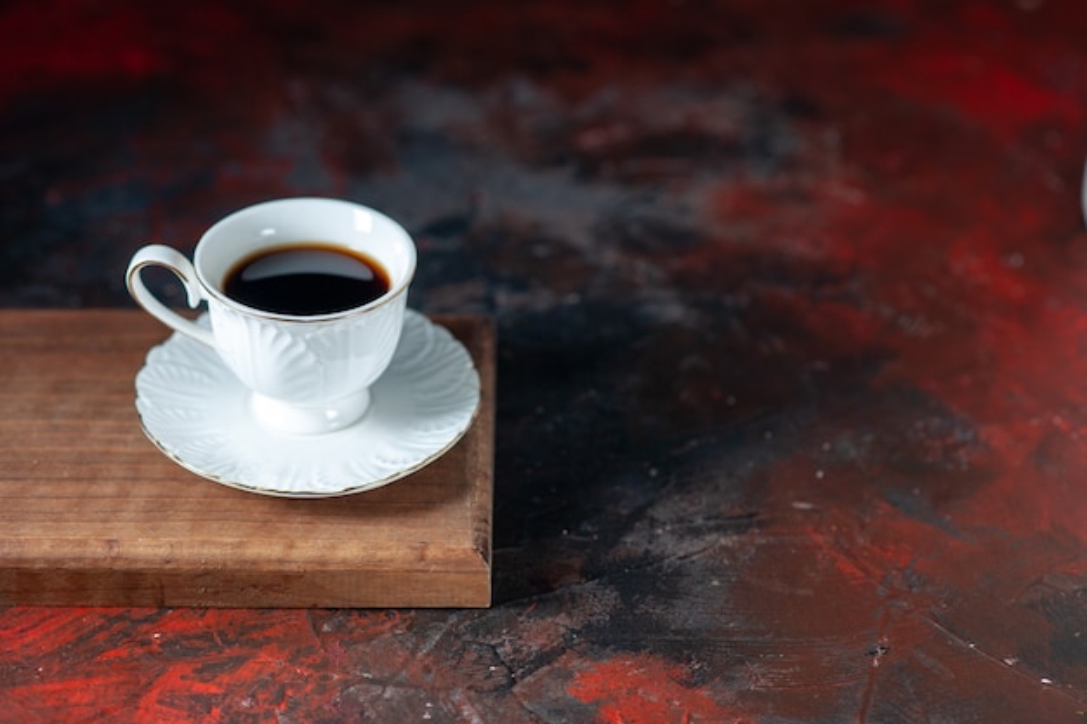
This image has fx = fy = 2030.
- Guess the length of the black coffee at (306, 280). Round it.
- About 6 cm.
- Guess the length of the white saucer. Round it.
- About 13 cm.
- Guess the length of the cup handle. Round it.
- About 5 cm.
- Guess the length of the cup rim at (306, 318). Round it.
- About 9 cm.
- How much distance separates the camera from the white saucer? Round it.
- About 78 cm.
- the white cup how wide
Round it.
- About 9 cm.
